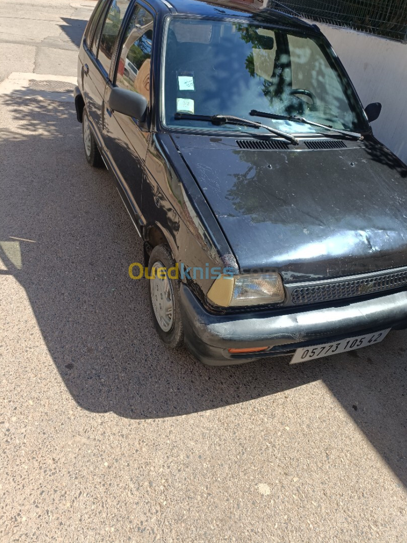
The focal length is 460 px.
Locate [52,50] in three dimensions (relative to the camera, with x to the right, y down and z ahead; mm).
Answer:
(-3650, -5334, 11023)

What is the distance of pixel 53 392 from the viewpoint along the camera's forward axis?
273cm

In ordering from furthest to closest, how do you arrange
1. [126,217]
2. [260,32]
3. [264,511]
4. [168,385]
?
[126,217], [260,32], [168,385], [264,511]

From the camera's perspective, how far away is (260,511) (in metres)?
2.29

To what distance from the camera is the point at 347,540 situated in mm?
2219

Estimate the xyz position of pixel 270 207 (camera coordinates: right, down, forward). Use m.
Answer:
(0.38, -0.36, 2.59)

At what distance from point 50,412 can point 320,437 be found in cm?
158

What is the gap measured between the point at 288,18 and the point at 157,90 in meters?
1.64

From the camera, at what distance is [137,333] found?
3.23m

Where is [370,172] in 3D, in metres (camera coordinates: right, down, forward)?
(1.14, -0.67, 3.10)

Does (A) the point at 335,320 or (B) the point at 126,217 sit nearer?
(A) the point at 335,320

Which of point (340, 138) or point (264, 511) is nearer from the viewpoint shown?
point (264, 511)

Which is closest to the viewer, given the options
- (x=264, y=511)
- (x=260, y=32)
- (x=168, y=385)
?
(x=264, y=511)

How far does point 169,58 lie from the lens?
3087 millimetres

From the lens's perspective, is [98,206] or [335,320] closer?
[335,320]

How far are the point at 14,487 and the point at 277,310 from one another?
5.19 feet

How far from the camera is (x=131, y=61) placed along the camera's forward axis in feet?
11.5

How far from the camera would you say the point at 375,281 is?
261cm

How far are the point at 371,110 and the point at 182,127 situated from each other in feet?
6.03

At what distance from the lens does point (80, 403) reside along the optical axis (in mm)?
2686

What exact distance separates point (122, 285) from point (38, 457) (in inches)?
62.5

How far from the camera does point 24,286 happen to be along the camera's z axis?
3542 mm

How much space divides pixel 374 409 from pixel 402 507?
0.65 meters
